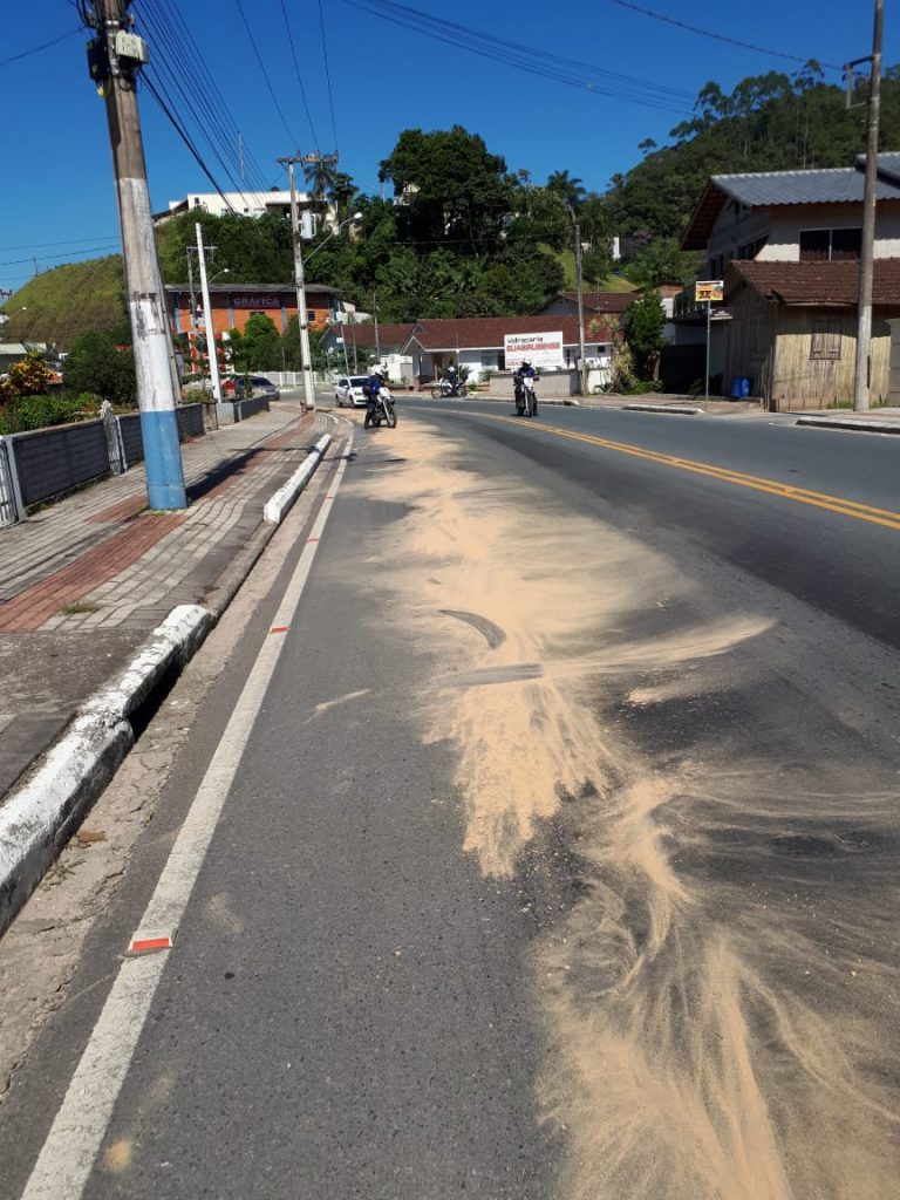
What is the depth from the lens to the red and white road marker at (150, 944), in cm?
328.8
